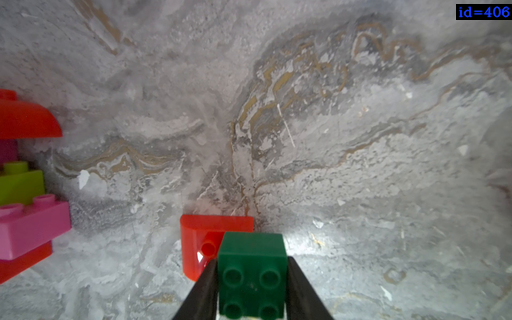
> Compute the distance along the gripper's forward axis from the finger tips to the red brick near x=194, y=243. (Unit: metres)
0.012m
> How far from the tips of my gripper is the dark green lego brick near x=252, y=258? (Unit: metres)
0.018m
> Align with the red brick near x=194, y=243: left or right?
Left
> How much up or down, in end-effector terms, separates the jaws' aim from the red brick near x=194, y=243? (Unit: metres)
Up 0.002m
